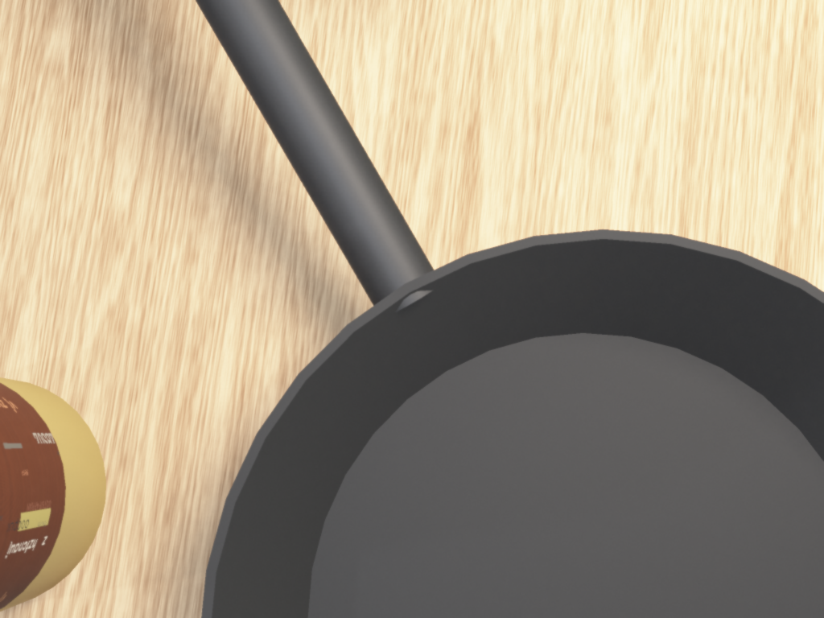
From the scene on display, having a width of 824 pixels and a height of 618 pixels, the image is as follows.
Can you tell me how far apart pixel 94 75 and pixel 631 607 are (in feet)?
0.853

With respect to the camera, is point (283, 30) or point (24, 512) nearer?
point (24, 512)

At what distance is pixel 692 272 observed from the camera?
1.014 ft

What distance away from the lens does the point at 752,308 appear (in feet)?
1.026

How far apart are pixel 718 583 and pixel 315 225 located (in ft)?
0.592

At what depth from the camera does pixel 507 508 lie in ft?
1.087

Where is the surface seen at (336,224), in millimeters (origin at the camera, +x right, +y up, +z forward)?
(-23, 26, 302)

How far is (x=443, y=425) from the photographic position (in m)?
0.335

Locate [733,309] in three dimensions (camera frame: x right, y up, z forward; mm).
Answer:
(102, 0, 316)

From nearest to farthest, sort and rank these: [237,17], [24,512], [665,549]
1. [24,512]
2. [237,17]
3. [665,549]

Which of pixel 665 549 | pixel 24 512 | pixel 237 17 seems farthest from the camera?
pixel 665 549

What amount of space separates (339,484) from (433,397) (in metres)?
0.043

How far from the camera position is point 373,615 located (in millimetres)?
327

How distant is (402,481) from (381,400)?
0.029 m

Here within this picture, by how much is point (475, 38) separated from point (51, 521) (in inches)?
8.43

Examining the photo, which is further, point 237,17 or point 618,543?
point 618,543

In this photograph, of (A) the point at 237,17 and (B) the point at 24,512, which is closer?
(B) the point at 24,512

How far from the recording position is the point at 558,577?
12.92 inches

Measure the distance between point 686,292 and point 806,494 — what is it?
3.21 inches

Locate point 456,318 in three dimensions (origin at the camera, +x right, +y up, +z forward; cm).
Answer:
(1.4, -0.3, 31.8)

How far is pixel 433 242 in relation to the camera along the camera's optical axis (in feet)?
1.140

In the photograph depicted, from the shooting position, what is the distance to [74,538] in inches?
12.28

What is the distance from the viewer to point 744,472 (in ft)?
1.092
